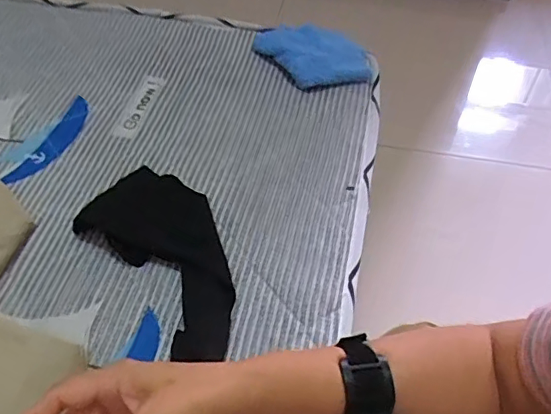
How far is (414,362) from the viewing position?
0.371 metres

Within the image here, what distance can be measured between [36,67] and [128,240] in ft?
1.224

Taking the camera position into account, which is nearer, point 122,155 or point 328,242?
point 328,242

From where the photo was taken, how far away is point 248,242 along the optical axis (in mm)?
563

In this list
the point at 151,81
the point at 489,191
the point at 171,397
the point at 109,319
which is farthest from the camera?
the point at 489,191

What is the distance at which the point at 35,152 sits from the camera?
0.659 meters

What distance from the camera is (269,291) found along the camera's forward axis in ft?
1.730

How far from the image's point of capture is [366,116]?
2.357 feet

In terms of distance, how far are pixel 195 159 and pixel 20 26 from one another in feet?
1.357

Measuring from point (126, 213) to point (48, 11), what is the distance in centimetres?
49.4

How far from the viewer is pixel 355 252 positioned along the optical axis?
1.841ft

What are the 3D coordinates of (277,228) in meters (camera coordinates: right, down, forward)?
(0.003, 0.023, 0.573)

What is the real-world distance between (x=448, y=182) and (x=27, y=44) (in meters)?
1.063

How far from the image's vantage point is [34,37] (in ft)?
2.646

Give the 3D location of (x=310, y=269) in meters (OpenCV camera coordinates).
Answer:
(0.037, 0.065, 0.542)

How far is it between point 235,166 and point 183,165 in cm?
6.7

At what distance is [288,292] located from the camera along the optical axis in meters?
0.527

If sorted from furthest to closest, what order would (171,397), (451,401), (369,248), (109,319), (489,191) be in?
(369,248) → (489,191) → (109,319) → (451,401) → (171,397)

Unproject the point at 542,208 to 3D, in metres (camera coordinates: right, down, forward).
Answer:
(0.728, 0.004, 1.421)

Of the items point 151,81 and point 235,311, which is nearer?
point 235,311

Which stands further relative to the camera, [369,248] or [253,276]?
[369,248]

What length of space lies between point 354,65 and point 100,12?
439 millimetres

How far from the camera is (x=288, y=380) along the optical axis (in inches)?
13.65
